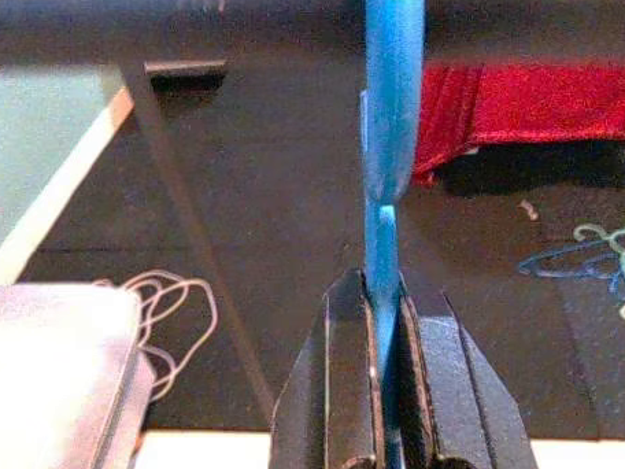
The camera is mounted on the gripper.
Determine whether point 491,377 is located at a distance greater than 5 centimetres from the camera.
yes
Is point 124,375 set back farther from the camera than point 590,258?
no
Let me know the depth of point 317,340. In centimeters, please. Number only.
8.4
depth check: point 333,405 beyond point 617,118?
no
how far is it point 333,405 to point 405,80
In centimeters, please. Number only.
4.3
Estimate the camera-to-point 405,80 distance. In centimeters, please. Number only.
7.1
